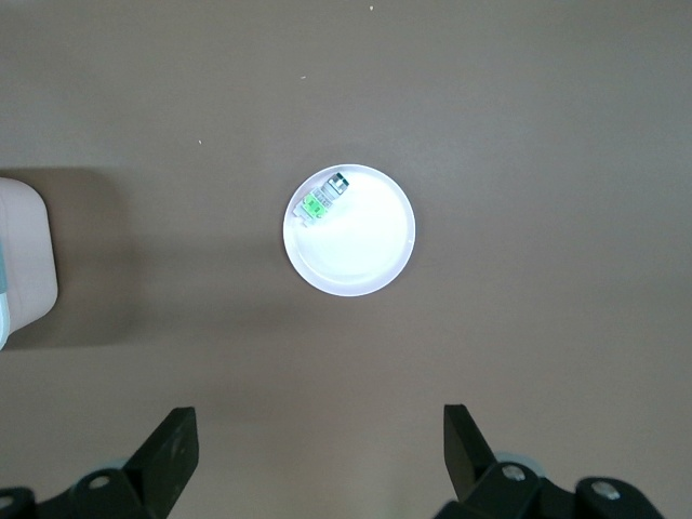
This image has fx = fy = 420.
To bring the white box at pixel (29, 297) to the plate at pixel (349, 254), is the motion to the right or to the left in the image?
Right
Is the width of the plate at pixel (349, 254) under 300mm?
Yes
